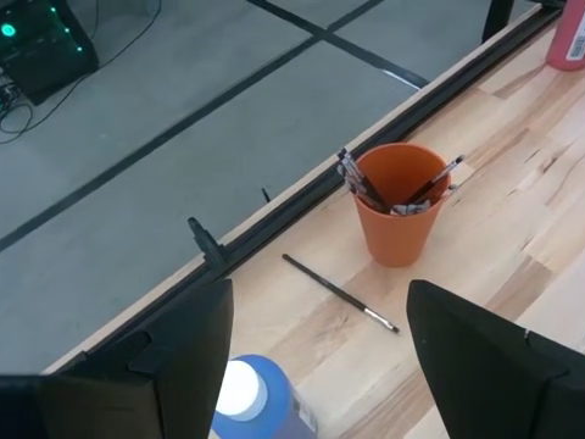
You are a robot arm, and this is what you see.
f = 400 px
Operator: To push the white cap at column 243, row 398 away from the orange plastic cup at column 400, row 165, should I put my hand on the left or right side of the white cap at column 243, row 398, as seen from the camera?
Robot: right
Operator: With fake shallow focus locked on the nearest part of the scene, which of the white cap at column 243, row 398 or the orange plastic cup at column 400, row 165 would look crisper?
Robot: the white cap
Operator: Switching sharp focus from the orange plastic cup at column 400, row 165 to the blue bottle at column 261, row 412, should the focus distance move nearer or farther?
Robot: nearer
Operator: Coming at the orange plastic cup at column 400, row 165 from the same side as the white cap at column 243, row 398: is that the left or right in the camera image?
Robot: left
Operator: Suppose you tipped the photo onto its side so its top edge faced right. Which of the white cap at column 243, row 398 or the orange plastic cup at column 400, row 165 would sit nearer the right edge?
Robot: the orange plastic cup
